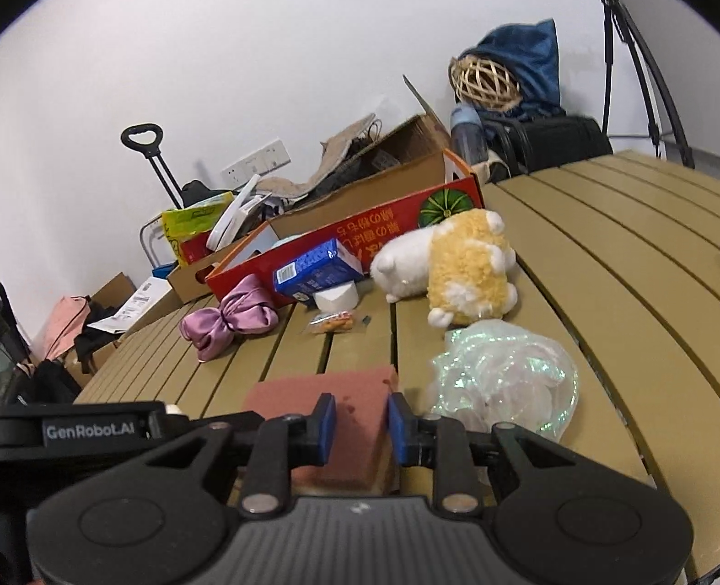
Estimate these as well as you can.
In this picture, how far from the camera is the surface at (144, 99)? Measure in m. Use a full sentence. The z-distance from the camera to the surface at (144, 99) is 0.967m.
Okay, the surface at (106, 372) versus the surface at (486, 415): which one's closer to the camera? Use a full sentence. In this photo, of the surface at (106, 372) and the surface at (486, 415), the one closer to the camera is the surface at (486, 415).
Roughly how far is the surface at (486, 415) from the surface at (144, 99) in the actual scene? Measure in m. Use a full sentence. The 3D distance between the surface at (486, 415) and the surface at (144, 99) comes to 1.468m.
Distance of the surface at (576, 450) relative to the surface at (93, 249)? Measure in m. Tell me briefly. The surface at (93, 249) and the surface at (576, 450) are 1.859m apart.
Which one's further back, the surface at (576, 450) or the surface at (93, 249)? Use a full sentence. Checking the surface at (576, 450) against the surface at (93, 249), the farther from the camera turns out to be the surface at (93, 249).
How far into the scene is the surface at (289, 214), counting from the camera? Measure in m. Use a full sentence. The range from the camera to the surface at (289, 214) is 0.571m.
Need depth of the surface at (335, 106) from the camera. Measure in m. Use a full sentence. The distance from the camera to the surface at (335, 106) is 0.976m.
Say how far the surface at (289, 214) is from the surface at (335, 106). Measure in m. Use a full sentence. A string stretched from the surface at (289, 214) to the surface at (335, 106) would measure 0.618m.
